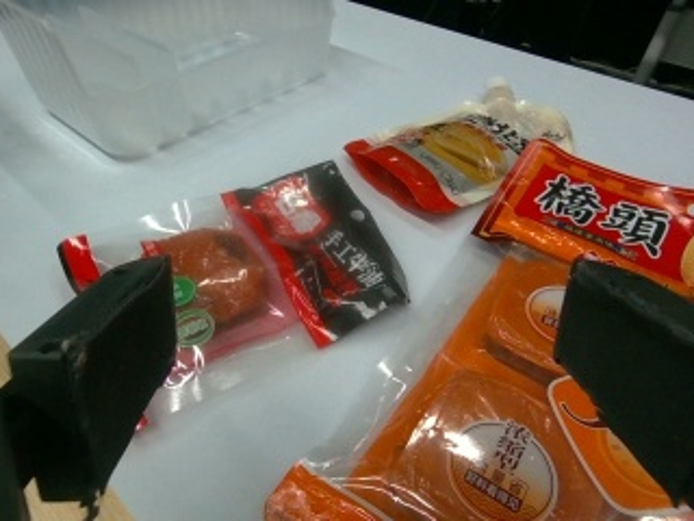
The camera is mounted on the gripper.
Seen from the camera, the spot at [46, 263] lies at a depth of 24 cm.
Measured point to point, the orange multi-pack pouch at [469, 420] and the spot at [113, 192] are 25 cm apart.
The orange multi-pack pouch at [469, 420] is at a depth of 17 cm.
From the viewpoint of this photo, the spot at [326, 374] is 20 cm away.
In terms of distance to the camera, between the spot at [113, 192] and the spot at [523, 81] the larger belongs to the spot at [523, 81].
Going straight from the spot at [326, 374] to the spot at [612, 420] covers 13 cm.
The spot at [358, 185] lies at roughly 31 cm from the camera.
Of the pair the spot at [612, 420] and the spot at [339, 398], the one farther out is the spot at [339, 398].
